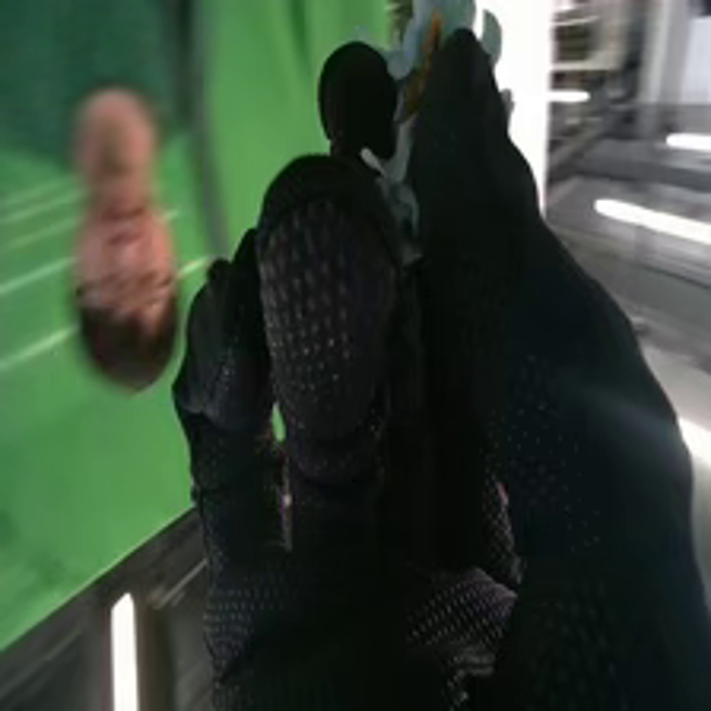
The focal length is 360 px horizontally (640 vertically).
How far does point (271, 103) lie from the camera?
1117mm

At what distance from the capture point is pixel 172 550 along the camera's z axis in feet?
7.564

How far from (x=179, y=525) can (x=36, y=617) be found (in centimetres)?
136.2

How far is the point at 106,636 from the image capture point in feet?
6.781

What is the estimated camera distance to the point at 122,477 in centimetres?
112.7

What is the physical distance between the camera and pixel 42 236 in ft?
2.980

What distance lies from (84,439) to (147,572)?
4.730ft

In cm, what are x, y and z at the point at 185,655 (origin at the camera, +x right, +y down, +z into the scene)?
(-97.2, 95.4, 199.5)

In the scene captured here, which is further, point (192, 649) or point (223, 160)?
point (192, 649)

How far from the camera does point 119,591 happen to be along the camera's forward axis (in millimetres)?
2191

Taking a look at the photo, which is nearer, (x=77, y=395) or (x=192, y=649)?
(x=77, y=395)

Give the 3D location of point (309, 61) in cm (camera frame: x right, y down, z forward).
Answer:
(-16.3, -53.8, 117.4)

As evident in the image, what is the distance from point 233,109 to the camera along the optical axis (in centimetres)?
104.0

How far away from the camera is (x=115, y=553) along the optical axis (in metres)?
1.159

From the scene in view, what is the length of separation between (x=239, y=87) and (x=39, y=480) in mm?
856

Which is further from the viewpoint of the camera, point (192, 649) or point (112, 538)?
point (192, 649)

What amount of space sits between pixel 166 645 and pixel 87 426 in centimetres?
130.5
